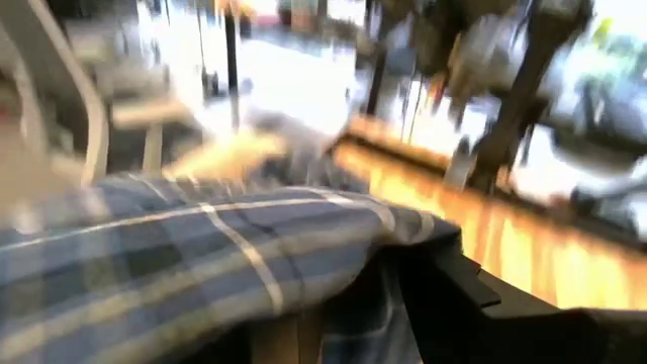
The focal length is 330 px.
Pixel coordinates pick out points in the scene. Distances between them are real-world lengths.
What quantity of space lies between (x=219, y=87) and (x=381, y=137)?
261.6cm

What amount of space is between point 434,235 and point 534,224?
2.583 ft

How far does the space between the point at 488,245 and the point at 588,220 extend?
0.918 feet

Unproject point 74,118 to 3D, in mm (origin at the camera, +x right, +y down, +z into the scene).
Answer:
(-863, -229, 1110)

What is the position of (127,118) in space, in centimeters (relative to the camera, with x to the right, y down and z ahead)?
(-65.4, -22.1, 107.1)

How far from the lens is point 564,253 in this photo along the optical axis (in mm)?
666

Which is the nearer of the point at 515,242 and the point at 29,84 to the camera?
the point at 515,242

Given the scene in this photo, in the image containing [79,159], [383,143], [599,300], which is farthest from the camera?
[79,159]

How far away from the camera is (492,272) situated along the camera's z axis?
0.604 metres

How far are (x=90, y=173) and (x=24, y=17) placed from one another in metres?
0.481

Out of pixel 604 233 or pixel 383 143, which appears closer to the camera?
pixel 604 233

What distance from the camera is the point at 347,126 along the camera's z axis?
0.973 metres

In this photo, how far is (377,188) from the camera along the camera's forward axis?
76.7 cm

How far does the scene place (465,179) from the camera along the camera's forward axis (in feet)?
2.678

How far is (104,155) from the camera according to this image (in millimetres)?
1119

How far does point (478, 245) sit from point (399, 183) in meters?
0.225

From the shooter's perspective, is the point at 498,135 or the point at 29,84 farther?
the point at 29,84

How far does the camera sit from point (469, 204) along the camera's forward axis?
29.88 inches

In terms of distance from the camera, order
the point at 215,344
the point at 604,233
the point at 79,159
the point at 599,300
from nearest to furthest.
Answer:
1. the point at 215,344
2. the point at 599,300
3. the point at 604,233
4. the point at 79,159

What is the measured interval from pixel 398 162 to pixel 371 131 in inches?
5.92

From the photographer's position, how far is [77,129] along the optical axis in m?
1.123

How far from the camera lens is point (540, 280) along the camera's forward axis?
60.3 centimetres

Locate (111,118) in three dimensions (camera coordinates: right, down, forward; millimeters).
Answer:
(-699, -218, 1057)
